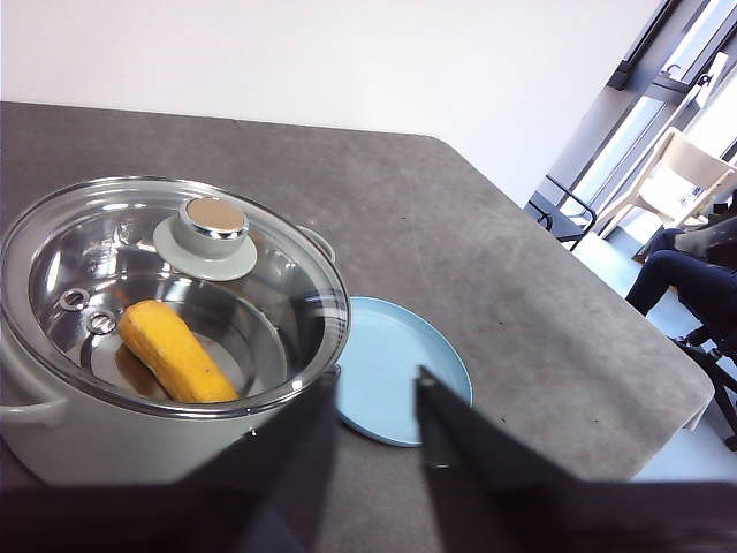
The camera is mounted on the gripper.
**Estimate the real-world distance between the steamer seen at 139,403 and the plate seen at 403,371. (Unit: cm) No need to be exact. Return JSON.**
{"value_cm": 34}

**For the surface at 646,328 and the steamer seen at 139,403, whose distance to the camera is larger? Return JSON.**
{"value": "surface at 646,328"}

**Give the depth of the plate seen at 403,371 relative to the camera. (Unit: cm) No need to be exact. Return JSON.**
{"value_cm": 59}

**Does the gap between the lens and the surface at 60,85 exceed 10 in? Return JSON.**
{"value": true}

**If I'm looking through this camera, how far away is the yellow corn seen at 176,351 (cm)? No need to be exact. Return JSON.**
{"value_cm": 39}

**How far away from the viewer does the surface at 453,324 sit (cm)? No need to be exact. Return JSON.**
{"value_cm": 71}

